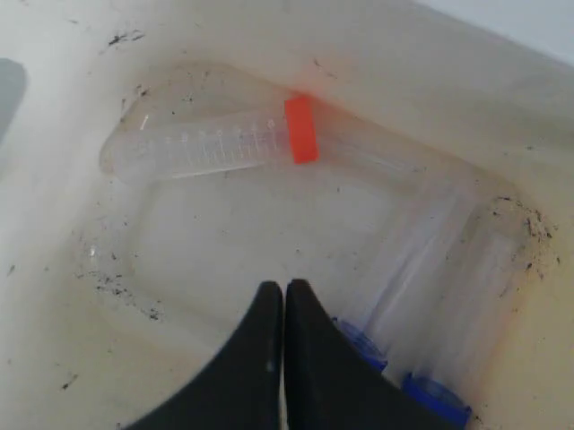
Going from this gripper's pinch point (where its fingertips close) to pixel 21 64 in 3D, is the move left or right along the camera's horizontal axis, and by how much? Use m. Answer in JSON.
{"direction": "left", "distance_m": 0.087}

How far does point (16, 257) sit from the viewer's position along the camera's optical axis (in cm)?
19.9

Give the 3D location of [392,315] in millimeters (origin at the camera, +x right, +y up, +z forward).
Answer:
(60, -67, 248)

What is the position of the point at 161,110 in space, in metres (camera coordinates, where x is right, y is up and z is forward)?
(-0.068, 0.047, 0.242)

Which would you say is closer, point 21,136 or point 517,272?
point 21,136

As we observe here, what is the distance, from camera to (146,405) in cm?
25.5

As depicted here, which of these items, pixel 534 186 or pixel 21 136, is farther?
pixel 534 186

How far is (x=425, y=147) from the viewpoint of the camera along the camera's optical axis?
0.242m

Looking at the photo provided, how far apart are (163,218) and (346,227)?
0.104 m

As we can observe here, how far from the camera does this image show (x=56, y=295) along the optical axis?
0.785 ft

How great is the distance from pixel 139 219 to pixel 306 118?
110 millimetres

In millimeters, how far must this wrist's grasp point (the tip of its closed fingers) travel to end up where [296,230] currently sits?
129

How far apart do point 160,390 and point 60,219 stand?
11.2 cm

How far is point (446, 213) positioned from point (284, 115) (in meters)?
0.104

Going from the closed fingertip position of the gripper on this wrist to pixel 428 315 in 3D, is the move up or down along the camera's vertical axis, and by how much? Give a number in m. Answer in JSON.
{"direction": "down", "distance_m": 0.034}

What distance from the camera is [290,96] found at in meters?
0.243

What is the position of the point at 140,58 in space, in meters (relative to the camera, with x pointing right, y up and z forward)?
(-0.070, 0.066, 0.213)

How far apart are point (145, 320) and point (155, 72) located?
138 millimetres

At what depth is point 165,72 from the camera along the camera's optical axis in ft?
0.790

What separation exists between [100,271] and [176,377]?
0.074 meters

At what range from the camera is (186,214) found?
9.87 inches

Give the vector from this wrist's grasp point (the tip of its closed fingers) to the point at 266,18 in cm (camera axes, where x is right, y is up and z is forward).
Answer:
(-0.7, 10.5, 6.2)

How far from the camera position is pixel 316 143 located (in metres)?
0.237

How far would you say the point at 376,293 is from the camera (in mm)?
248
